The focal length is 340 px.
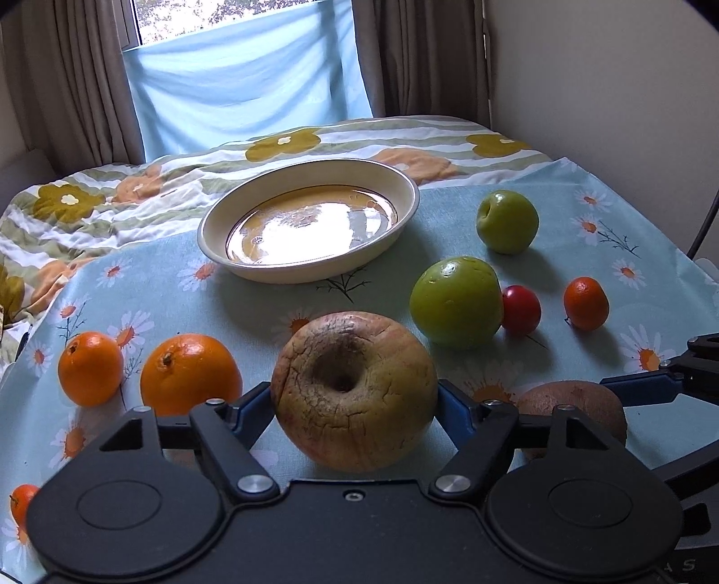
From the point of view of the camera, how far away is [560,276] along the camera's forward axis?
23.2 centimetres

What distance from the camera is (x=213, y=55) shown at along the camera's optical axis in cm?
107.5

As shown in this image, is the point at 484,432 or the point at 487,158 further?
the point at 487,158

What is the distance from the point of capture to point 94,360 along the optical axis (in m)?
0.175

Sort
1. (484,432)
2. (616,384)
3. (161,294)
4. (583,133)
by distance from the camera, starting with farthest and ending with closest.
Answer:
(583,133)
(161,294)
(616,384)
(484,432)

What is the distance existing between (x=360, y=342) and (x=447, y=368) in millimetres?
85

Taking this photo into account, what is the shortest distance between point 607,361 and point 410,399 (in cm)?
15.8

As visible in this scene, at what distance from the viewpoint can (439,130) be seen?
3.348ft

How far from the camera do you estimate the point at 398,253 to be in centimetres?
26.9

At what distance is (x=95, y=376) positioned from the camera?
17.4cm

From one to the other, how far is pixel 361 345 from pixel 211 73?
5.341 ft

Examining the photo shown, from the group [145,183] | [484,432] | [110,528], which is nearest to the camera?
[110,528]

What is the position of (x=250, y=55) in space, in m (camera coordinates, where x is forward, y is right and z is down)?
(1.119, -0.462, -1.143)

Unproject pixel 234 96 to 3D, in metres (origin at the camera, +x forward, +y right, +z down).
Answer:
(1.237, -0.550, -0.991)

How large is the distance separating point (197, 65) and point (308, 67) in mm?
522

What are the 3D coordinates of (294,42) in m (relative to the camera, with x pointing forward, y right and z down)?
(1.117, -0.265, -1.197)

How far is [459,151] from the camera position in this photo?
0.879 metres

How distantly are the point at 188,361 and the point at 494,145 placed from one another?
1039mm

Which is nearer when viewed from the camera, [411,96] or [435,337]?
[435,337]

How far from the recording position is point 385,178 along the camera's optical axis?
12.44 inches

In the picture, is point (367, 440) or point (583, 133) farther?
point (583, 133)

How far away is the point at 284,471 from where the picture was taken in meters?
0.156
